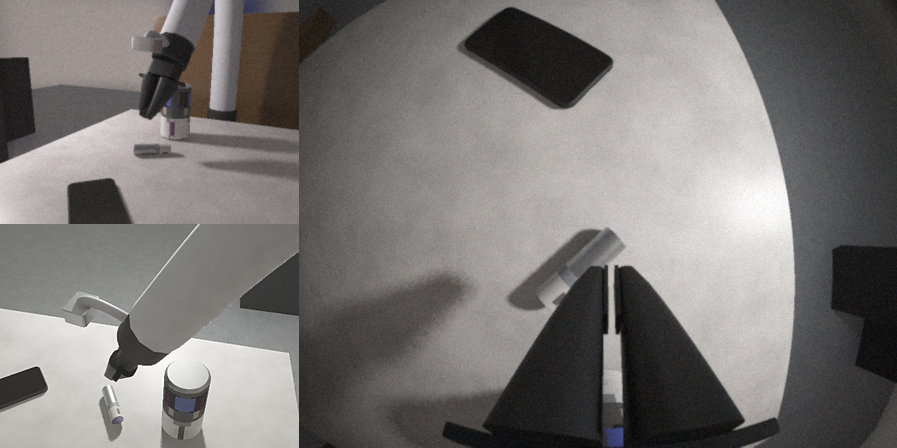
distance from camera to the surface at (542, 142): 189 mm.
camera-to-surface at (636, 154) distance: 195 mm.
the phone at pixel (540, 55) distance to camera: 182 mm.
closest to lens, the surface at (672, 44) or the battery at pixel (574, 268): The battery at pixel (574, 268).
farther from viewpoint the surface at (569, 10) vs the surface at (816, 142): The surface at (816, 142).
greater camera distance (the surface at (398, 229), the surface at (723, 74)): The surface at (723, 74).
